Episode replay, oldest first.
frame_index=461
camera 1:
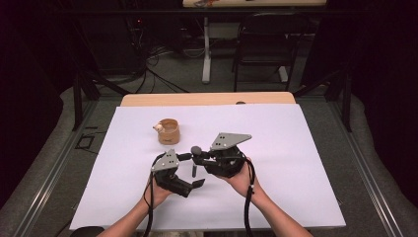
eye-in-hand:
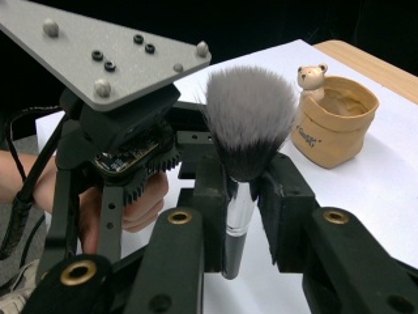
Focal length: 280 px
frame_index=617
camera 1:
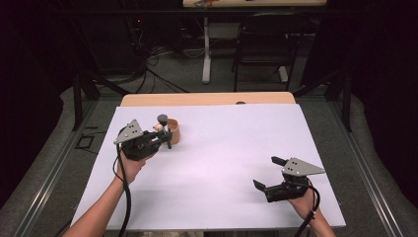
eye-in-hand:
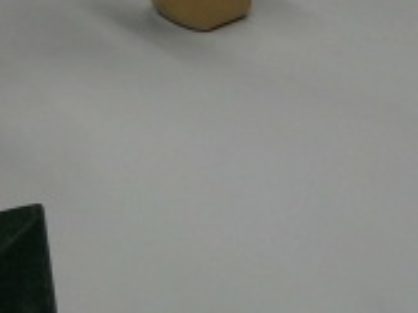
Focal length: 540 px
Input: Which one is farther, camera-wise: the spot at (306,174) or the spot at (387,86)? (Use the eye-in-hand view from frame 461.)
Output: spot at (387,86)
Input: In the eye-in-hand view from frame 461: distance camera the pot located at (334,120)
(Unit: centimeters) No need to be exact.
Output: 27
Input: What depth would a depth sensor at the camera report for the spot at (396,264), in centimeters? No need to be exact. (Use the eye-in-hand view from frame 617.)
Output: 23
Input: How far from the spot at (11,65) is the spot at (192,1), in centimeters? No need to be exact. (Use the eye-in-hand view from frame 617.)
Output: 13
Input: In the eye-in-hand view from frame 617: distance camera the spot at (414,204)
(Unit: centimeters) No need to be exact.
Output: 25
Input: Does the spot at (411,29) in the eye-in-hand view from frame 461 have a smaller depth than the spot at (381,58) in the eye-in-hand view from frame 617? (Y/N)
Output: N
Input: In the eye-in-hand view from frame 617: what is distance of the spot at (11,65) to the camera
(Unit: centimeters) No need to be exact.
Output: 39
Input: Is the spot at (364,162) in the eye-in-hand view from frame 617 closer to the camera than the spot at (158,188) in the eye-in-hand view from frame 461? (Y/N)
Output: N
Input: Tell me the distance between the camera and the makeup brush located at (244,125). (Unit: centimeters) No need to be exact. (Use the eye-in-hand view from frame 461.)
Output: 8
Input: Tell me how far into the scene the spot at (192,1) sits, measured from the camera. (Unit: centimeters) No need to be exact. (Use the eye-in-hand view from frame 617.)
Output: 40
